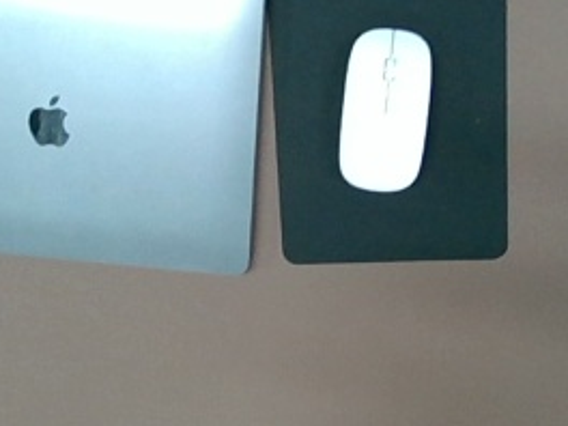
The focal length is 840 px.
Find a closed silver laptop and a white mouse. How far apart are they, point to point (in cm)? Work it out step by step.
Closed silver laptop: at (52, 110), depth ≈ 59.9 cm
White mouse: at (384, 108), depth ≈ 57.3 cm
Gap in the image plane ≈ 23.6 cm
Depth gap = 59.9 − 57.3 = 2.6 cm
Straight-line distance = √(gap in the image plane² + depth gap²) = √(23.6² + 2.6²) = 23.7 cm
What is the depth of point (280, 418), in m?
0.647
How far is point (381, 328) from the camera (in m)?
0.626
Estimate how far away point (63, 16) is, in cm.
58.4
